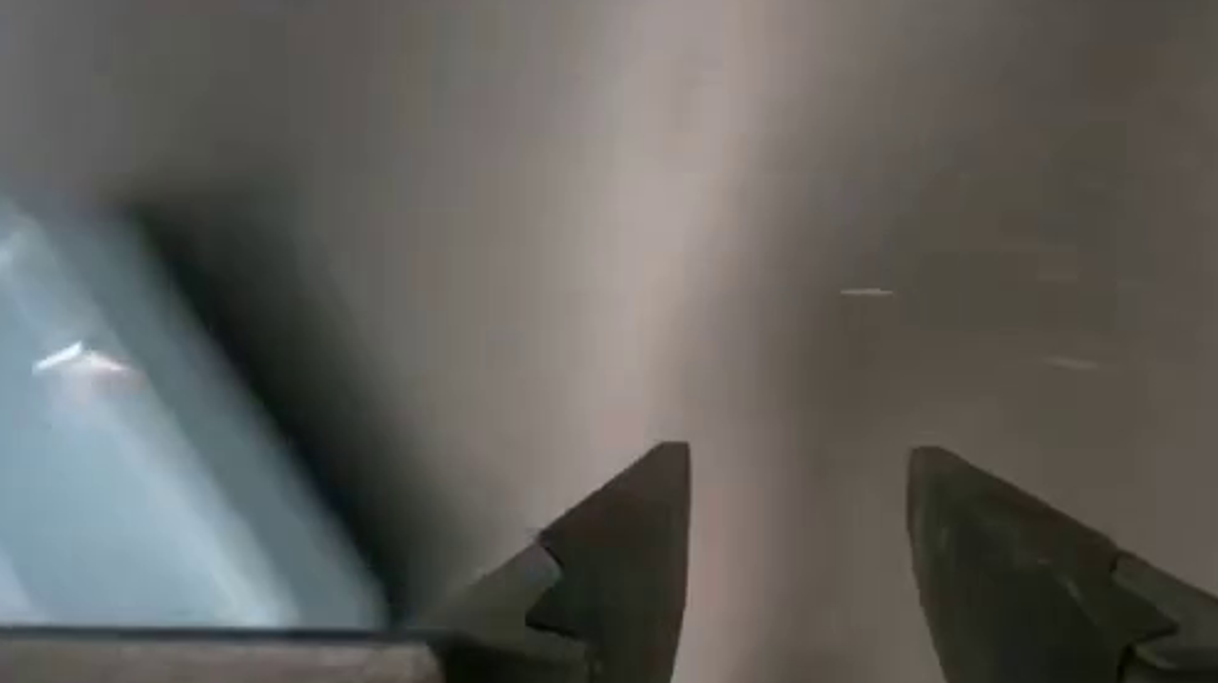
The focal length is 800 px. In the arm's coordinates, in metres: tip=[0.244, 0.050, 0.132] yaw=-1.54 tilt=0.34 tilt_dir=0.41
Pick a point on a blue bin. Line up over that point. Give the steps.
Blue bin: at (82, 440)
Spot straight below the gripper: (824, 396)
Offset right in the picture ≈ -0.248 m
Offset up in the picture ≈ -0.015 m
Picture right, in the arm's axes = (cos(yaw), sin(yaw)) = (cos(-1.54), sin(-1.54)) = (0.031, -1.000)
Picture up, in the arm's axes = (-sin(yaw), cos(yaw)) = (1.000, 0.031)
Move = offset right × picture right + offset up × picture up = -0.248 × (0.031, -1.000) + (-0.015) × (1.000, 0.031) = (-0.023, 0.248) m
Goal = tip + move = (0.244, 0.050) + (-0.023, 0.248) = (0.221, 0.298) m
Distance to move = √((-0.023)² + 0.248²) = 0.249 m
Lined up already (within 0.02 m)? 0.249 ≥ 0.02, so no
